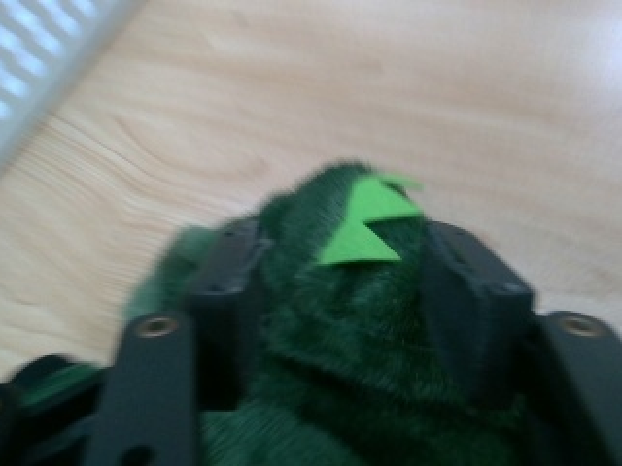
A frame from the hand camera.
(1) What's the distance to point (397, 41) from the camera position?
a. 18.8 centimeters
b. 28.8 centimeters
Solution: a
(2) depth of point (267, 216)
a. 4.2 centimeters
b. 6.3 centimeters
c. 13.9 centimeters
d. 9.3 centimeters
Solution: c
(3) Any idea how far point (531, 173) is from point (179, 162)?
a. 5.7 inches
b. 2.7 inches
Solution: a
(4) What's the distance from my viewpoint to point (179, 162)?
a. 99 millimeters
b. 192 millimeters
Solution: b
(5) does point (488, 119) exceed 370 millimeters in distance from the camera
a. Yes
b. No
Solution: b
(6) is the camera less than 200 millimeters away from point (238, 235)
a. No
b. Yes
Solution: b
